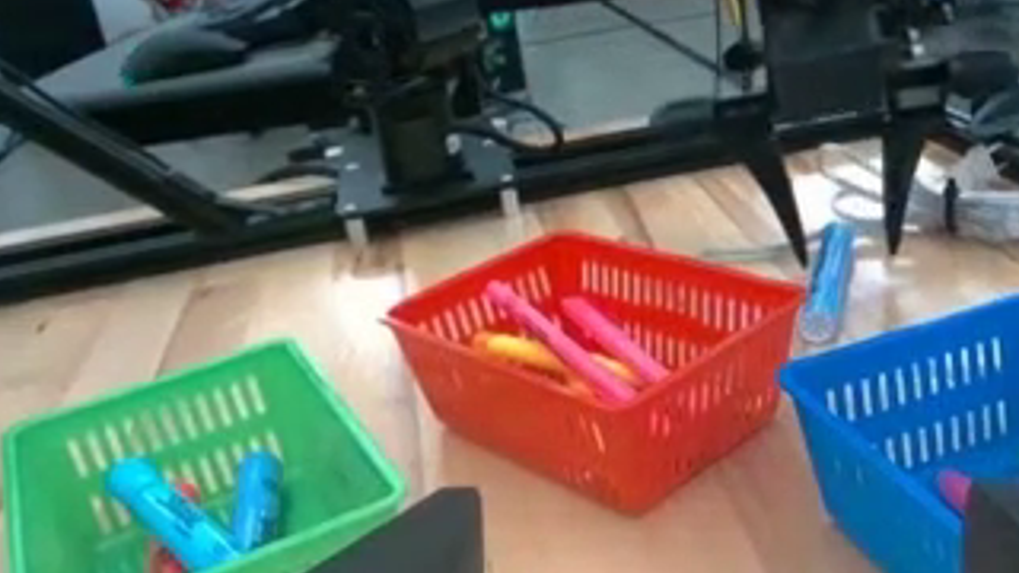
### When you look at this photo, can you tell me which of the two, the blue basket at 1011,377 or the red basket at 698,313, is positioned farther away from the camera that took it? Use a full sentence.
Seen from the camera, of the blue basket at 1011,377 and the red basket at 698,313 the further one is the red basket.

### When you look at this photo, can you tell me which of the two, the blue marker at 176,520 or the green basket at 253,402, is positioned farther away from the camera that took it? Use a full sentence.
Seen from the camera, of the blue marker at 176,520 and the green basket at 253,402 the further one is the green basket.

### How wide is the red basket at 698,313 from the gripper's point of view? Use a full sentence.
The red basket at 698,313 has a width of 16.6 centimeters.

